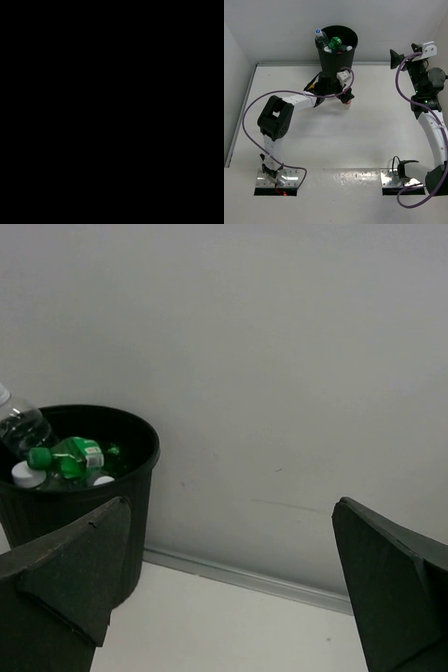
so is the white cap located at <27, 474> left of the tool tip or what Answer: Yep.
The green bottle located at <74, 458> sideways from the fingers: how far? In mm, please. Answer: left by 227
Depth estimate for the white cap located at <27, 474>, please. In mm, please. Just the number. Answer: 487
